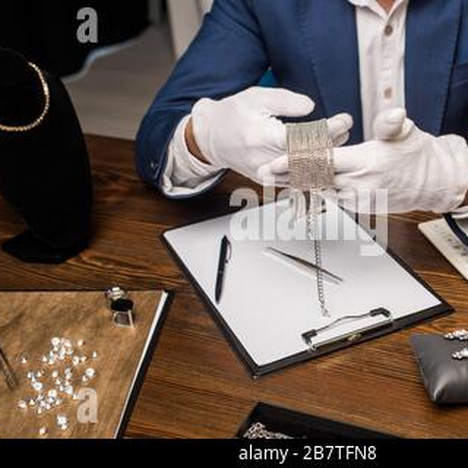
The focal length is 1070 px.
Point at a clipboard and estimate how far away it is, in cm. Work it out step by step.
Pixel: (288, 293)
Endpoints: (171, 255), (449, 310)
Span in the image = sqrt((449 - 171)^2 + (310 - 255)^2) = 283 px
Physical span ≈ 32.1 cm
Depth = focal length * physical span / span in the image = 1070 * 32.1 / 283 = 121.4 cm
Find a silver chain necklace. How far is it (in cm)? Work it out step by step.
Pixel: (310, 183)
Endpoints: (307, 123), (325, 316)
Span in the image = sqrt((325 - 307)^2 + (316 - 123)^2) = 194 px
Physical span ≈ 21.2 cm
Depth = focal length * physical span / span in the image = 1070 * 21.2 / 194 = 116.9 cm
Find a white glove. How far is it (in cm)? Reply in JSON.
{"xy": [399, 168], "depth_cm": 120.2}
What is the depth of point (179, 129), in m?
1.387
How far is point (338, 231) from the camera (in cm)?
132.5
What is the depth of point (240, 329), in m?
1.169
